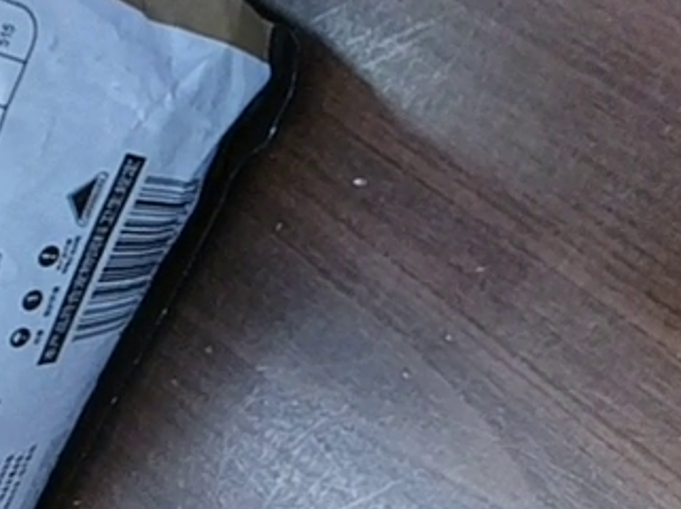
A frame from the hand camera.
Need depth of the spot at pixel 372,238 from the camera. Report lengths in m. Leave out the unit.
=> 0.198
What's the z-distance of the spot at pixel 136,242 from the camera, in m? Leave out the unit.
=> 0.182
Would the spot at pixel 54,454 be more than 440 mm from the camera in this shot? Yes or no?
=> No
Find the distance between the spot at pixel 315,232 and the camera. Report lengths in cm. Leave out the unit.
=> 20.6
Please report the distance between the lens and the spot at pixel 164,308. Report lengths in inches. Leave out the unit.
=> 9.0
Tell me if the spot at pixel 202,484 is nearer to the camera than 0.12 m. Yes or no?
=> No
